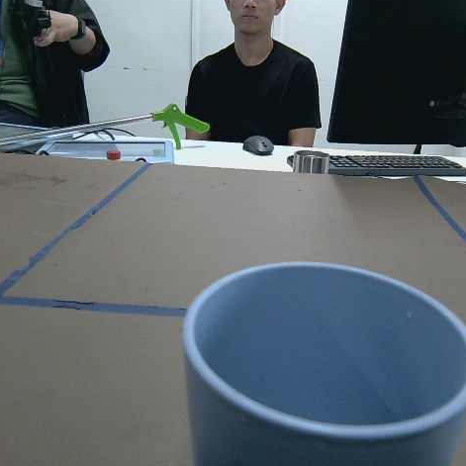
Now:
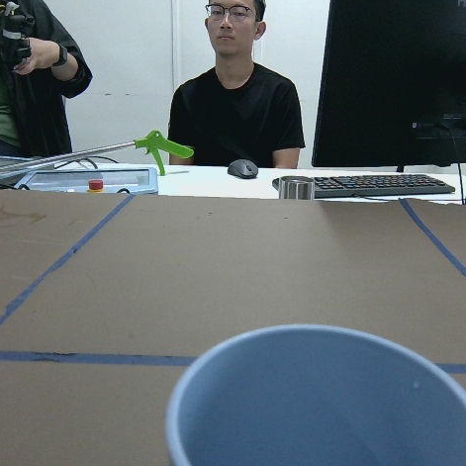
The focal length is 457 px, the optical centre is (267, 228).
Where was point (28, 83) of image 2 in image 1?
[47, 54]
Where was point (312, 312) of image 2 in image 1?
hidden
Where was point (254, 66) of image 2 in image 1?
[273, 43]
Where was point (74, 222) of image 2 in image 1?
[93, 186]
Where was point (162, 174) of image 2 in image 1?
[178, 148]
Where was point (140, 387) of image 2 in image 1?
[156, 334]
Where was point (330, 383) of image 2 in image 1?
[334, 315]
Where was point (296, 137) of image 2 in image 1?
[312, 116]
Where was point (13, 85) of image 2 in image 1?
[33, 56]
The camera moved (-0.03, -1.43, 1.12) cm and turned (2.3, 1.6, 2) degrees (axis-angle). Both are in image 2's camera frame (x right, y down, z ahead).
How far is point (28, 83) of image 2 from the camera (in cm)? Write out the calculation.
Match in image 1: (47, 54)
Lens distortion: small
Corrected for the turn = (47, 54) rotated by (-2.3, -1.6, -2) degrees = (29, 80)
Parallax in y = 80 - 83 = -3 px, too small to triangulate
Depth by eye ≈ 159.5 cm
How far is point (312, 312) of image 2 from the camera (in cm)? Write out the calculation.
Match in image 1: hidden, so can't triangulate
Depth by eye ≈ 37.2 cm
